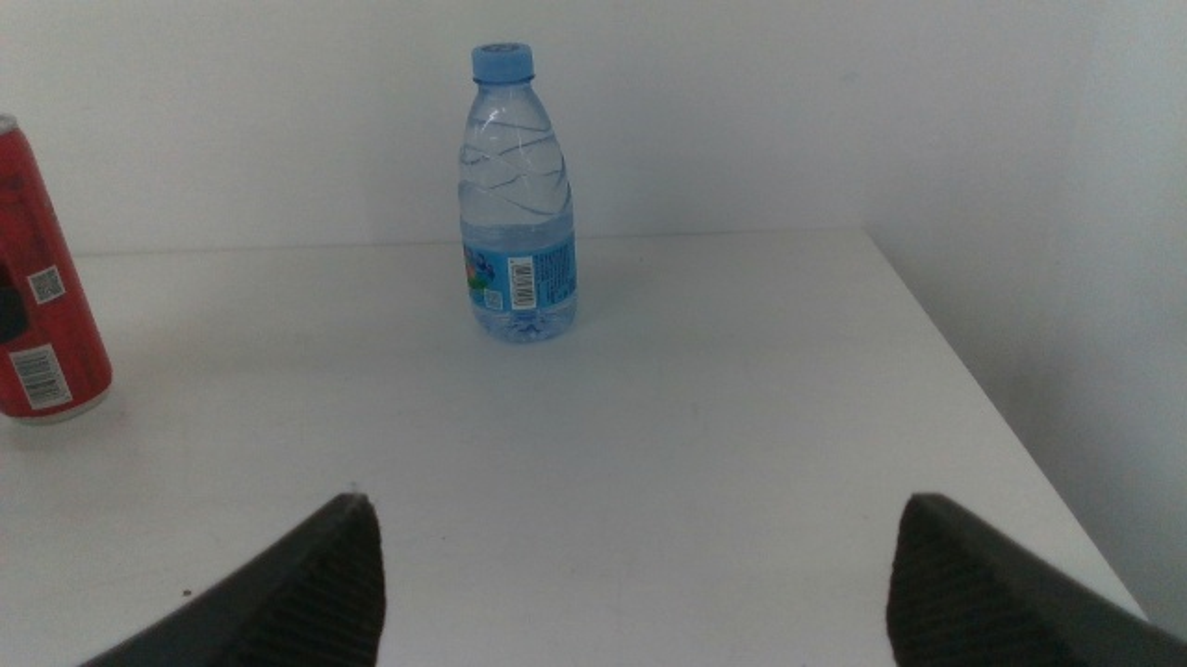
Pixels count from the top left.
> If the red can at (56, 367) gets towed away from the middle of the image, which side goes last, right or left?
right
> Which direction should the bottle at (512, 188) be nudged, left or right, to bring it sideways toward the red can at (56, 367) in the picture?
left
